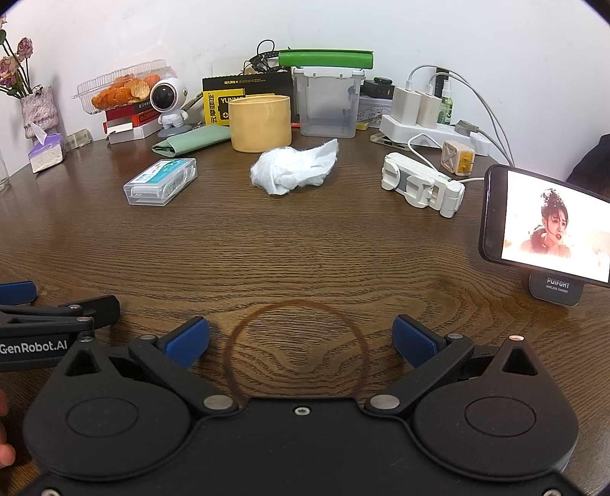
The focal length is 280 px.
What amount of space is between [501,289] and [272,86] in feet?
1.667

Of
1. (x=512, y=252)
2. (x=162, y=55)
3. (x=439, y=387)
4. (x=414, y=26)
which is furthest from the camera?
(x=162, y=55)

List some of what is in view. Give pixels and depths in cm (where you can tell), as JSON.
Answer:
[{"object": "crumpled white cloth", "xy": [294, 168], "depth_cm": 27.1}, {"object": "yellow round container", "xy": [261, 123], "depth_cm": 35.9}, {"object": "stand", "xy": [556, 291]}, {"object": "green lid", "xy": [326, 60], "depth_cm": 36.3}, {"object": "dark ring stain", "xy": [296, 349]}]

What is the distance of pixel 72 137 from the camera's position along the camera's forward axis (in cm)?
57.2

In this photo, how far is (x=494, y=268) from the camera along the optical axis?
18.7cm

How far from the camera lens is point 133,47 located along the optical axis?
48.5 cm

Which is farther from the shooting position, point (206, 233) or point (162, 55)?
point (162, 55)

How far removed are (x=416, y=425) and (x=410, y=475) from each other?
0.013 metres

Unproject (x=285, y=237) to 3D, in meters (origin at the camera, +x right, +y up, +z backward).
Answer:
(-0.012, 0.012, -0.220)

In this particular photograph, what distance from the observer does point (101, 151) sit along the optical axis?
502mm

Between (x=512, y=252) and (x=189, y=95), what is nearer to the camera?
(x=512, y=252)

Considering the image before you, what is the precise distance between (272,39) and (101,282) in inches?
22.73

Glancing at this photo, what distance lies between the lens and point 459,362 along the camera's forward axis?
6.8cm

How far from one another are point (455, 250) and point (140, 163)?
0.454 m

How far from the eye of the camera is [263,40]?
0.484 meters

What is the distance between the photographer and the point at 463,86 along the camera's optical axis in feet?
1.580

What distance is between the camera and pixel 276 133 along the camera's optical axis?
1.233ft

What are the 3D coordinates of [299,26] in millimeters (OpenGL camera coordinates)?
(-5, 478, -459)
